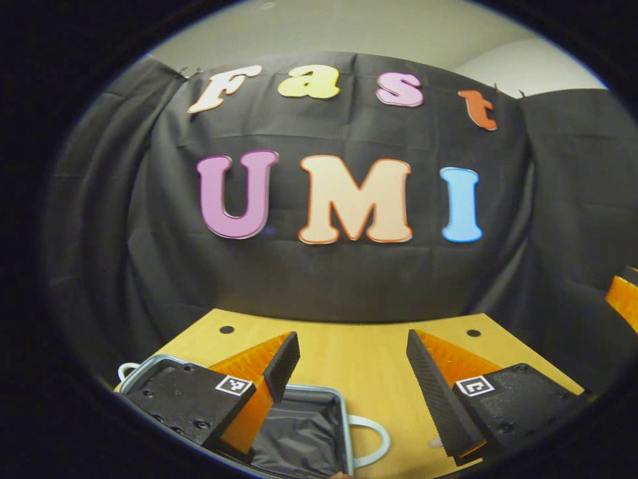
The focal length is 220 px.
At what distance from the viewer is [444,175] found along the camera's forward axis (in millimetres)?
605

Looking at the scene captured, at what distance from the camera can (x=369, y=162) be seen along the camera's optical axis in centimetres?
62.2

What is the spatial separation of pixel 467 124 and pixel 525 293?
0.835 meters

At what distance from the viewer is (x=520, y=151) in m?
0.521

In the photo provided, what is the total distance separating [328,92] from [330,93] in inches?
0.44

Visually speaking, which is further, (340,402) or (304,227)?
(304,227)

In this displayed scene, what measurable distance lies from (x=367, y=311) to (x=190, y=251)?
71.4 cm

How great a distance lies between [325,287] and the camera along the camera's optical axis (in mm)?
690

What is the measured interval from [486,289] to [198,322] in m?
1.127

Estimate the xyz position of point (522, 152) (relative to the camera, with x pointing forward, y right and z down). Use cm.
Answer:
(51.4, 84.5, -45.0)

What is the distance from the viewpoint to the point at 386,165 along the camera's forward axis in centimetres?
61.0

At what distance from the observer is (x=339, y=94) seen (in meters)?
0.591

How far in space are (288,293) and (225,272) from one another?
9.81 inches

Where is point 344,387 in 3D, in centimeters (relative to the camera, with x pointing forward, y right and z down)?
(38.3, 4.1, 39.2)

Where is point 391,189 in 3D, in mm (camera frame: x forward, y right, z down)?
(619, 223, -180)

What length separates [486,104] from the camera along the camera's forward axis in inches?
21.53

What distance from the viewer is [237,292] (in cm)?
73.5

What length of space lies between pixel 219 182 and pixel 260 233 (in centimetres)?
24.7

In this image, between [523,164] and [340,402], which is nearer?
[340,402]

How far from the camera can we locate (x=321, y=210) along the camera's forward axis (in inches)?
25.36
